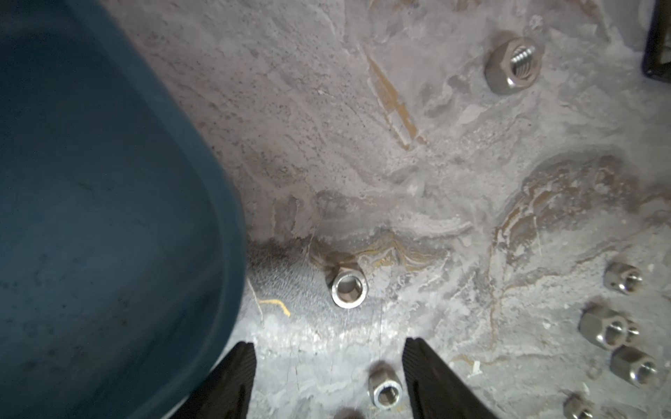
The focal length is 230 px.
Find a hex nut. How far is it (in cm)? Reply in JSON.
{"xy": [513, 64], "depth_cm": 13.0}
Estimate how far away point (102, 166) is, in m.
0.108
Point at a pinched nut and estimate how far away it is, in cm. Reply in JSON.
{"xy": [602, 326], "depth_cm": 15.9}
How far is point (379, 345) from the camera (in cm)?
14.6
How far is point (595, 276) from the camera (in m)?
0.166
